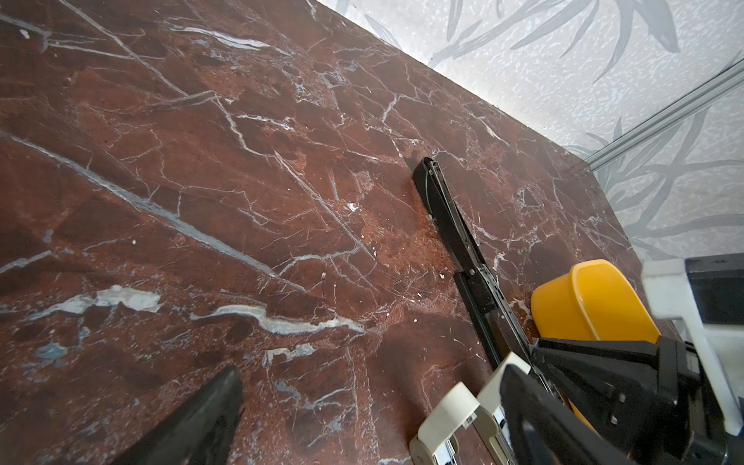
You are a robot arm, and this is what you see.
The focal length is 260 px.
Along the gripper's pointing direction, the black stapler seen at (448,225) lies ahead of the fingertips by 214 mm.
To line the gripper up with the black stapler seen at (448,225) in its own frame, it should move 94 mm right and 44 mm down.
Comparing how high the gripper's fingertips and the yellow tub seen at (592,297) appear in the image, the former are lower.
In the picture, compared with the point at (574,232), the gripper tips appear lower.
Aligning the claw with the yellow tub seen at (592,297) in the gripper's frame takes 335 mm right and 170 mm down.
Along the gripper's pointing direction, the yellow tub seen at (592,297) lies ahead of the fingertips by 241 mm.
